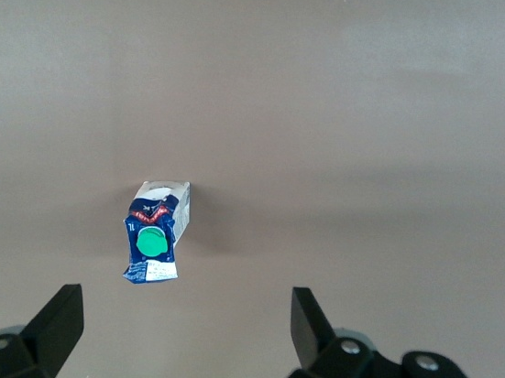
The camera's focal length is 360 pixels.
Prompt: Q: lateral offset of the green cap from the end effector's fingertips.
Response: left: 2.2 inches

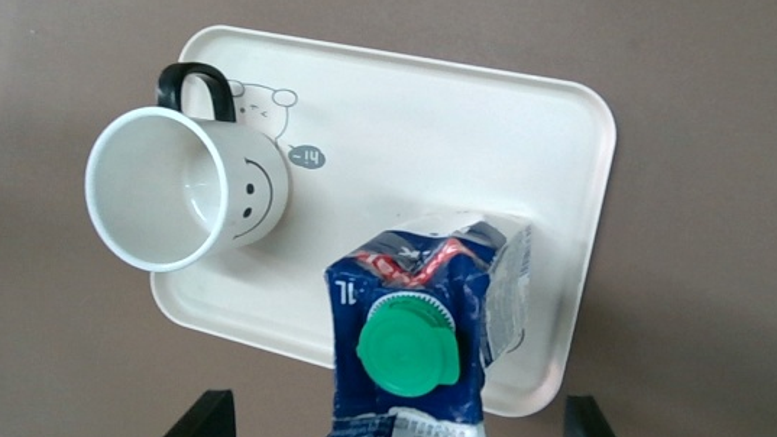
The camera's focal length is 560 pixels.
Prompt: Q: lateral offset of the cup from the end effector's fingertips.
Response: left: 6.8 inches

